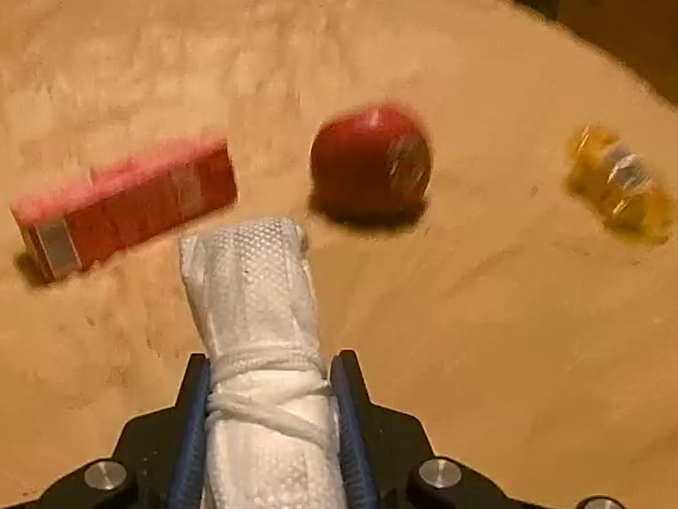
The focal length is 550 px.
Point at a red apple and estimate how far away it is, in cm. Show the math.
Position in the image: (373, 162)
Edge pixels: (371, 104), (371, 228)
Size in the image = 228 - 104 = 124 px
True size ≈ 7.5 cm
Distance from the camera = focal length · true size / size in the image = 550 · 7.5 / 124 = 33.3 cm
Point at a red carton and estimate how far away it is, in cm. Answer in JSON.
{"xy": [128, 210], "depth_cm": 29.7}
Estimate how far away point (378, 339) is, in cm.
25.9
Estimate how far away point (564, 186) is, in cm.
37.4
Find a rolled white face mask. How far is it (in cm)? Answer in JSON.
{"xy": [260, 356], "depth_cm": 9.8}
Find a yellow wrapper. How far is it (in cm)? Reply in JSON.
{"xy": [620, 187], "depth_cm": 32.0}
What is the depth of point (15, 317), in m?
0.264
